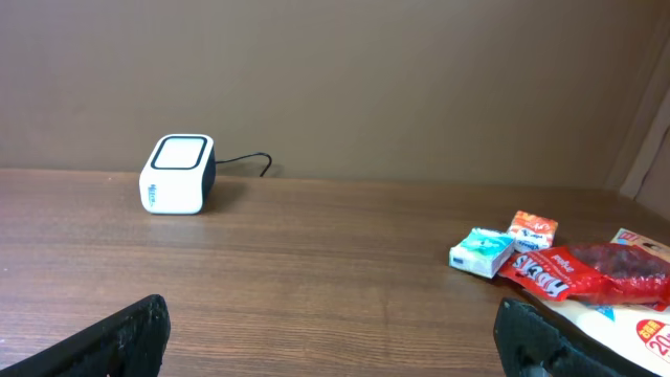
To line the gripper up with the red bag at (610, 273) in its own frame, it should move 10.4 inches to the right and 5.4 inches down.
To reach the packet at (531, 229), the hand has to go right.
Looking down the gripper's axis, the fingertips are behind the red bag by 7.4 inches.
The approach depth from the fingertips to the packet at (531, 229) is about 12.5 inches.
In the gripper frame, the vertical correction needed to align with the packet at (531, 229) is 6.6 inches down.
